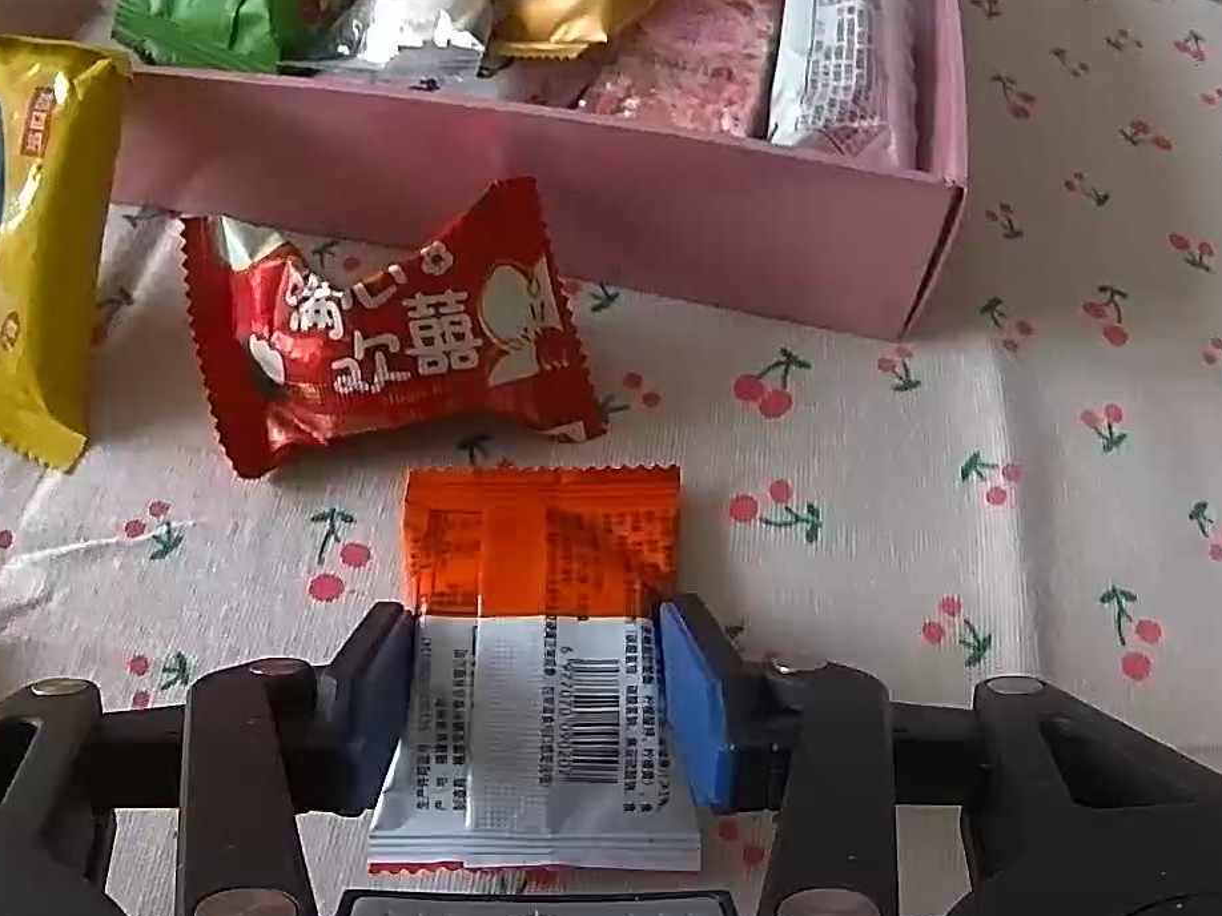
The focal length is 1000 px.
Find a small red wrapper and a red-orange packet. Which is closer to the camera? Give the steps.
Small red wrapper: pixel (459, 326), depth ≈ 17.7 cm
Red-orange packet: pixel (497, 543), depth ≈ 14.6 cm
Depths: 14.6 < 17.7
Closer: red-orange packet
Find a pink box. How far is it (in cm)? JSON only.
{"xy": [837, 242], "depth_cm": 18.5}
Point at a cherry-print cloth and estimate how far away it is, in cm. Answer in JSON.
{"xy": [1214, 441], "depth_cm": 18.1}
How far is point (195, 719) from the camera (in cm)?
8.1
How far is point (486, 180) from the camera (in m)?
0.197
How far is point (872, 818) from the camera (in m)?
0.067
